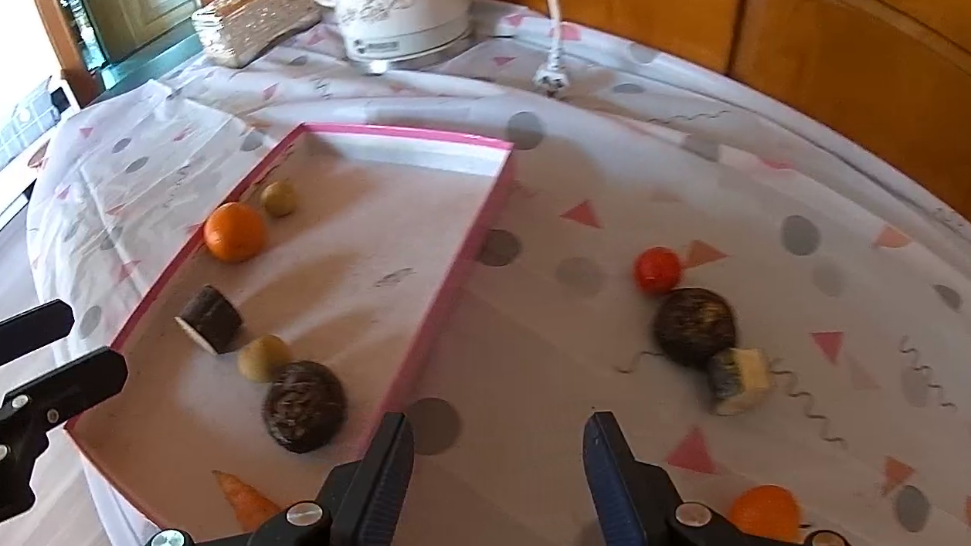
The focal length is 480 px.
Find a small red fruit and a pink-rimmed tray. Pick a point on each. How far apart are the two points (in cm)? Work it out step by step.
Small red fruit: at (659, 269), depth ≈ 25.6 cm
Pink-rimmed tray: at (462, 268), depth ≈ 26.2 cm
Difference across the image ≈ 11.0 cm
Depth difference = 26.2 - 25.6 = 0.6 cm
Straight-line distance = √(difference across the image² + depth difference²) = √(11.0² + 0.6²) = 11.0 cm
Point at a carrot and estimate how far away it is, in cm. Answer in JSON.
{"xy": [247, 501], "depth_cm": 18.0}
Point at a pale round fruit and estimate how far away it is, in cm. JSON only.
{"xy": [265, 358], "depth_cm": 22.3}
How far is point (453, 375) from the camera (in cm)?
24.1
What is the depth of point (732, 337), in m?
0.232
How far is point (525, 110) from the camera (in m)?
0.347
